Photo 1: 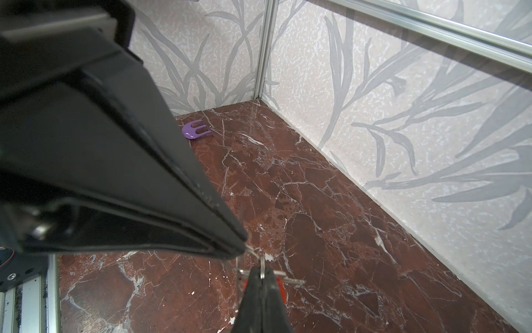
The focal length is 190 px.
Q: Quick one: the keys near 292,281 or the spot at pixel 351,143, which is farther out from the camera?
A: Checking the spot at pixel 351,143 against the keys near 292,281, the farther from the camera turns out to be the spot at pixel 351,143.
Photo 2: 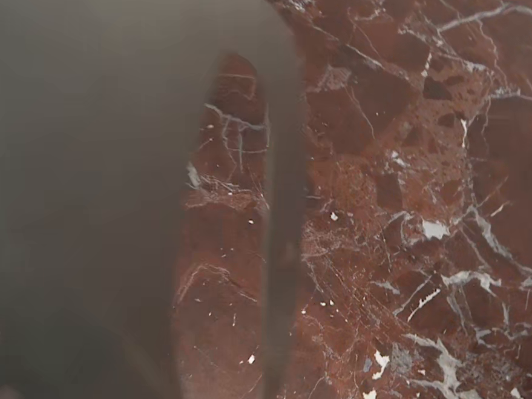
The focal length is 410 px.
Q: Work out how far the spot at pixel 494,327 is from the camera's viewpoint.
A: From the viewpoint of this photo, the spot at pixel 494,327 is 9.9 inches away.
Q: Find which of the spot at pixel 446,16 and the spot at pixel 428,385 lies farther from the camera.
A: Between the spot at pixel 446,16 and the spot at pixel 428,385, the more distant from the lens is the spot at pixel 446,16.
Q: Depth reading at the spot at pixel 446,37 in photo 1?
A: Along the camera's viewing axis, the spot at pixel 446,37 in photo 1 is 14.0 inches out.
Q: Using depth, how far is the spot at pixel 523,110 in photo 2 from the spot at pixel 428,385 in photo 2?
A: Going straight from the spot at pixel 523,110 in photo 2 to the spot at pixel 428,385 in photo 2 covers 9.3 inches.
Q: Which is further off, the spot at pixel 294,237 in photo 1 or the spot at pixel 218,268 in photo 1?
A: Comparing the spot at pixel 218,268 in photo 1 and the spot at pixel 294,237 in photo 1, the more distant object is the spot at pixel 294,237 in photo 1.
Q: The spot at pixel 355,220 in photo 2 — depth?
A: The spot at pixel 355,220 in photo 2 sits 12.3 inches from the camera.
